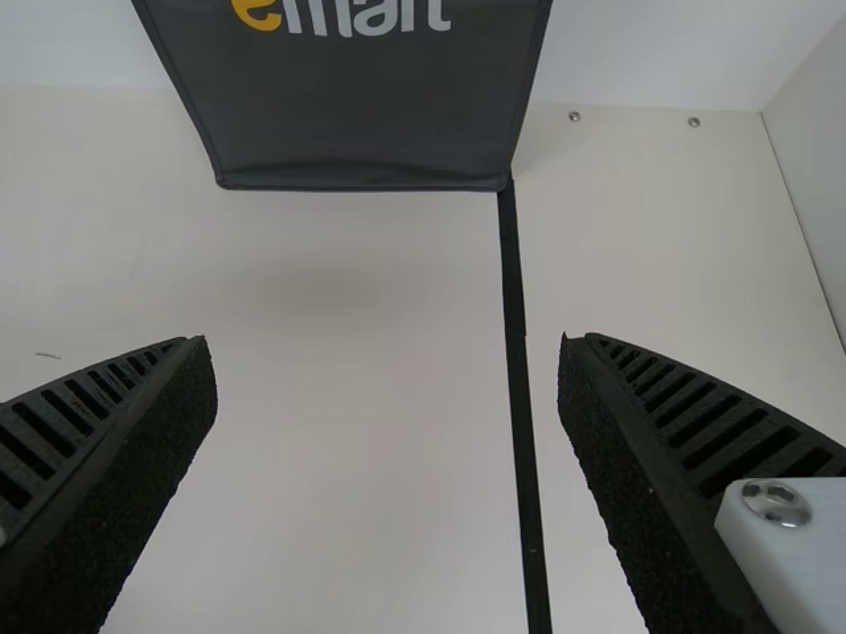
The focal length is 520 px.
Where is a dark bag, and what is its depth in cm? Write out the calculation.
Pixel: (341, 95)
Edge pixels: (181, 95), (528, 95)
Size in pixels = 528 - 181 = 347 px
Actual size ≈ 28.8 cm
Depth = focal length · actual size / size in pixels = 520 · 28.8 / 347 = 43.2 cm
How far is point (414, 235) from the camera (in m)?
0.512
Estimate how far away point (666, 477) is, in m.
0.073
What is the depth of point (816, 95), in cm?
52.7
